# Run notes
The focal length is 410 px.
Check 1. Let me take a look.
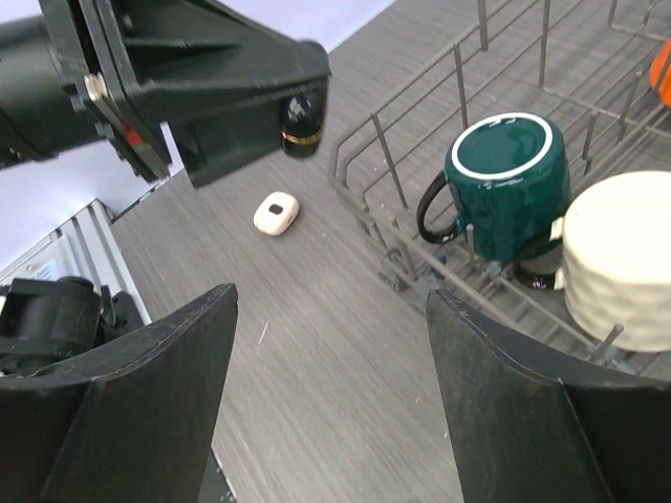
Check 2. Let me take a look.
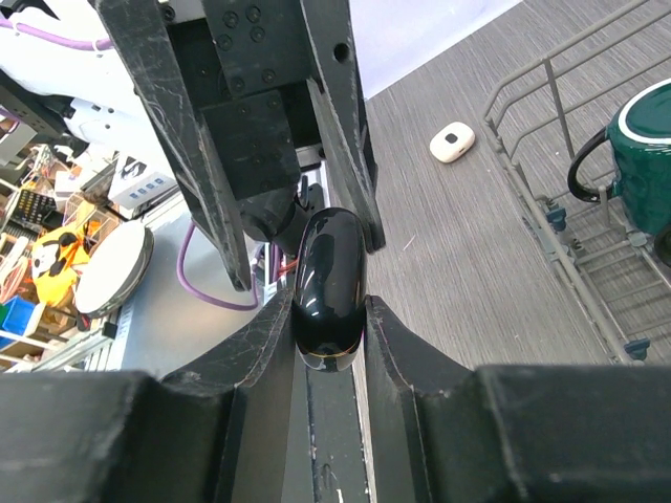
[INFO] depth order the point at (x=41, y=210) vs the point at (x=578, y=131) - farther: The point at (x=41, y=210).
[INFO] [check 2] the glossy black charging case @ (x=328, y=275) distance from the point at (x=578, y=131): 42.9 centimeters.
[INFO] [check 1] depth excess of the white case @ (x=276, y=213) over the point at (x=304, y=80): 29.6 centimeters.
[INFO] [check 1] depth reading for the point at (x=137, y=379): 7.9 centimeters.
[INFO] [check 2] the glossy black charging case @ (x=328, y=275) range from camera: 12.2 centimeters.
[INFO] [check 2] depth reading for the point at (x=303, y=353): 12.6 centimeters.
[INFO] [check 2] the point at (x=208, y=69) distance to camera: 18.2 centimeters.
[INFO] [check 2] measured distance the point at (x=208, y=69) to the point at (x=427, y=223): 35.3 centimeters.
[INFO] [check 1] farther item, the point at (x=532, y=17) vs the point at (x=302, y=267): The point at (x=532, y=17).
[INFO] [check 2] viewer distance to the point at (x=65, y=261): 244.8 centimeters.
